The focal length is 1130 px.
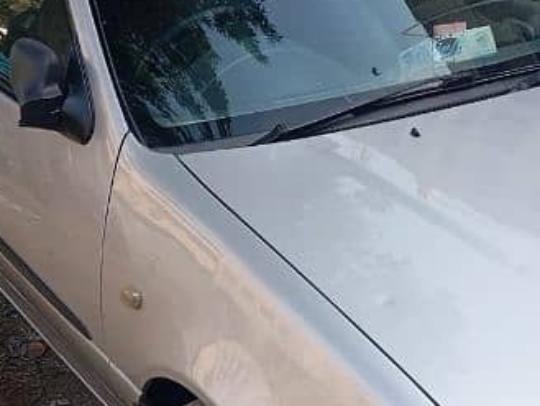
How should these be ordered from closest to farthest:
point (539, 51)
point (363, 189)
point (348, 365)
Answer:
point (348, 365)
point (363, 189)
point (539, 51)

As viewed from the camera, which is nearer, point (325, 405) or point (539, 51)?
point (325, 405)

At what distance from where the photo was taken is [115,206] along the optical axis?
2.59m

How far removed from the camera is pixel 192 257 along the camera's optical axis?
2.30 m

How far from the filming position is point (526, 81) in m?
2.76

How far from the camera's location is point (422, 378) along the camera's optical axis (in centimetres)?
181

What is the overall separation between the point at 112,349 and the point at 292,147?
666 millimetres

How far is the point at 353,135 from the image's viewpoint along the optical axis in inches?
99.7

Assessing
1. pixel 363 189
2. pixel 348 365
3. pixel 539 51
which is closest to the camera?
pixel 348 365

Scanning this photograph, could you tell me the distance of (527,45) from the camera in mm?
2948

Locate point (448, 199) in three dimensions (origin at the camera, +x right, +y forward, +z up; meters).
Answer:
(0.36, 2.27, 0.01)

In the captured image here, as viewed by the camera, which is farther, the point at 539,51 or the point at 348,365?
the point at 539,51

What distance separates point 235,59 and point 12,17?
84cm

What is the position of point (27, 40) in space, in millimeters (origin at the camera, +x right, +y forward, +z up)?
(-574, 2780, 385)

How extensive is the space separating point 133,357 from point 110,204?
0.35 m

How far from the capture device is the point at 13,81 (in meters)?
2.76

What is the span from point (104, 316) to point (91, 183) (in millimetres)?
316

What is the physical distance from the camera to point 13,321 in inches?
189

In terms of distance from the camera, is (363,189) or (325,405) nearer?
(325,405)

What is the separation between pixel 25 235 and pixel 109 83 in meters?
0.71

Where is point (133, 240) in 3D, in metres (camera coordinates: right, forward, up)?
(-0.30, 2.51, -0.08)

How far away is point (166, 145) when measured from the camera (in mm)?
2552

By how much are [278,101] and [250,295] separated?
0.70 m
